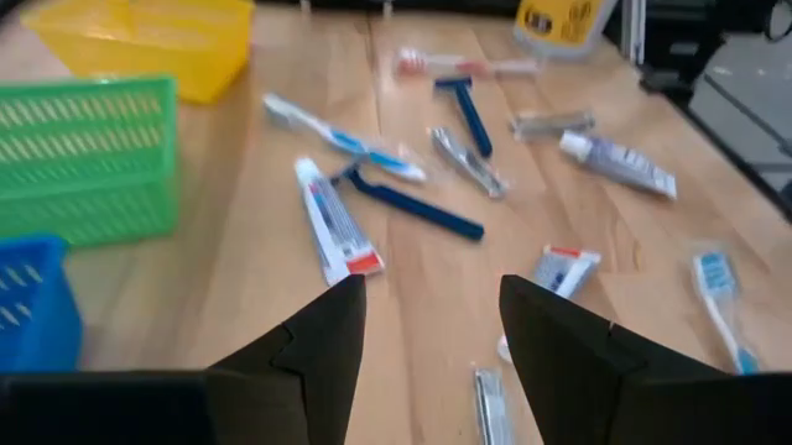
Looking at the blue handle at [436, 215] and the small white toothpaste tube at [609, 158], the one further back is the small white toothpaste tube.
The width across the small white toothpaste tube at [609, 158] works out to 3cm.
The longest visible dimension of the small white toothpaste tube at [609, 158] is 10cm.
